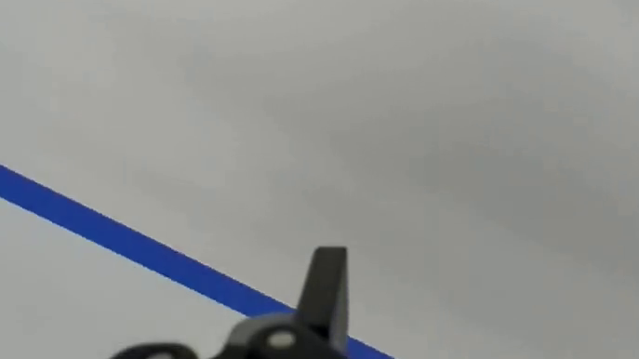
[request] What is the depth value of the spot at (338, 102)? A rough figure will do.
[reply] Approximately 0.41 m
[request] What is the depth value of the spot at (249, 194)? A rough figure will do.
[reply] Approximately 0.45 m
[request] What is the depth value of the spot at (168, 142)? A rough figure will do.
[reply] Approximately 0.44 m
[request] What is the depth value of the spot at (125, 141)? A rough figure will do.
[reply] Approximately 0.44 m
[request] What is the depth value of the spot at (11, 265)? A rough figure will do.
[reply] Approximately 0.50 m
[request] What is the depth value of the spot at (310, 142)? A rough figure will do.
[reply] Approximately 0.42 m
